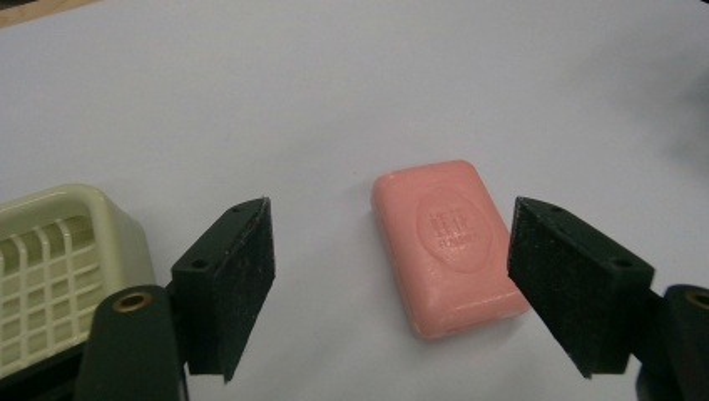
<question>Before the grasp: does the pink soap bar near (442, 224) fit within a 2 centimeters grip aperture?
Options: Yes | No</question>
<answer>No</answer>
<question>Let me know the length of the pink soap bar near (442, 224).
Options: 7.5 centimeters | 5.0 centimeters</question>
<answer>7.5 centimeters</answer>
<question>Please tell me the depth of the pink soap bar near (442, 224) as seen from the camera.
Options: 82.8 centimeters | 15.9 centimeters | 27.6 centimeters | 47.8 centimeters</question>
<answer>15.9 centimeters</answer>
